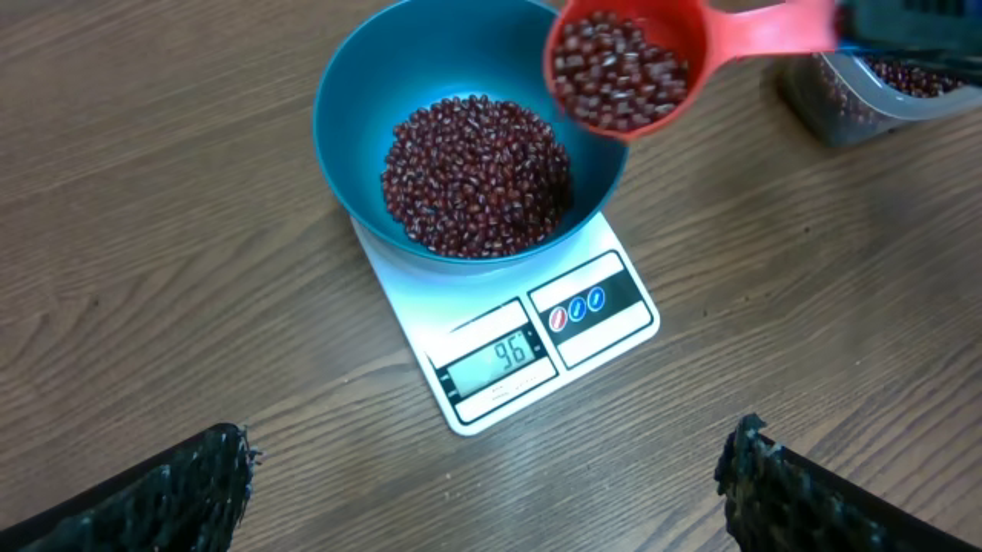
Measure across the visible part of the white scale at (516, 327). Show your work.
Actual size: about 15.2 cm
Edges: (405, 332), (613, 233)
Size in the image = sqrt((613 - 405)^2 + (332 - 233)^2) = 230 px
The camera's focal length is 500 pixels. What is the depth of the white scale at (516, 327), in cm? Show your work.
Depth = focal length * actual size / size in the image = 500 * 15.2 / 230 = 33.0 cm
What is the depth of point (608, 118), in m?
0.200
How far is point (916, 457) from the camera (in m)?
0.327
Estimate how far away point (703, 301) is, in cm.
35.0
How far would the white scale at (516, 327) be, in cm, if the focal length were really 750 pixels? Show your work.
Depth = focal length * actual size / size in the image = 750 * 15.2 / 230 = 49.6 cm
